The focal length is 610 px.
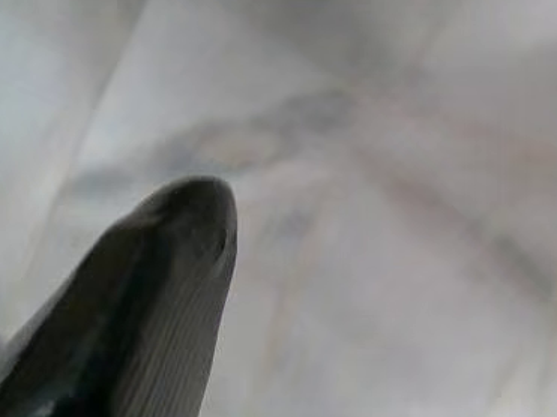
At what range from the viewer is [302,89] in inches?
32.11

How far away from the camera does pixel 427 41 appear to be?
31.60 inches

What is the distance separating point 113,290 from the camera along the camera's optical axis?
0.214 feet

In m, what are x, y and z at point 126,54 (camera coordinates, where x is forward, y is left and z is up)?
(0.861, 0.208, 0.213)

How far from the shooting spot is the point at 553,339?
697 mm

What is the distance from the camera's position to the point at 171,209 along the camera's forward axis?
0.080m

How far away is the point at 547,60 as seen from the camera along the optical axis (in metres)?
0.776

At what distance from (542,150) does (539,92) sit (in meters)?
0.080

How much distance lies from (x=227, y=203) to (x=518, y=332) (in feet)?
2.253

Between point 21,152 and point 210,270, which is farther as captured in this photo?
point 21,152

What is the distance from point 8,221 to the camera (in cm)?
83.9

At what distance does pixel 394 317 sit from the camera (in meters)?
0.722

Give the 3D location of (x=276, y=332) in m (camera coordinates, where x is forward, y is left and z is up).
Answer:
(0.731, 0.001, -0.144)

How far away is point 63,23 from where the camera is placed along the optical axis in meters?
0.886

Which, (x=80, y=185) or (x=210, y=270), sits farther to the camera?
(x=80, y=185)

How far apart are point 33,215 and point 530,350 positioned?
645 millimetres

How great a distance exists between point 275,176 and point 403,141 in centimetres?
17.2

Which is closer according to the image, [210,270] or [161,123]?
[210,270]

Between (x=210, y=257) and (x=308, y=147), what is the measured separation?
71.4cm

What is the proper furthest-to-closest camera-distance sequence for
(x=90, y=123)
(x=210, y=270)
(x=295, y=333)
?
(x=90, y=123) > (x=295, y=333) > (x=210, y=270)

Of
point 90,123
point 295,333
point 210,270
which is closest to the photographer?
point 210,270

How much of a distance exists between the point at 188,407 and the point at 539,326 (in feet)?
2.317

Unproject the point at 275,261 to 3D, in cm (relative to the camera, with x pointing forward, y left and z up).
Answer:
(75.9, 0.4, -6.4)
